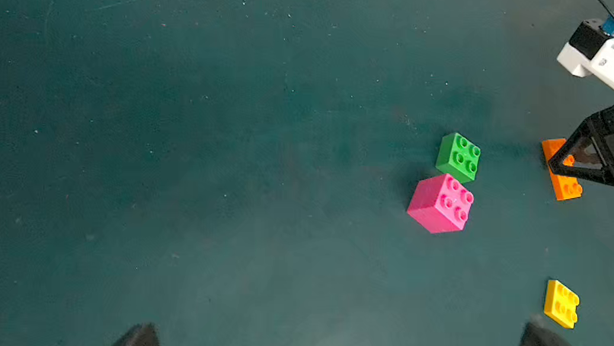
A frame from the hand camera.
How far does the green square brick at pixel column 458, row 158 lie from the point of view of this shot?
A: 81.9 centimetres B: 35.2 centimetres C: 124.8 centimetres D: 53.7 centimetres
B
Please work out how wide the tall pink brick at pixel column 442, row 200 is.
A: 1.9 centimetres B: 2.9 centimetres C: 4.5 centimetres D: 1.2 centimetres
C
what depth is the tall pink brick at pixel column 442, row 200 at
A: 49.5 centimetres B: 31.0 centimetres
B
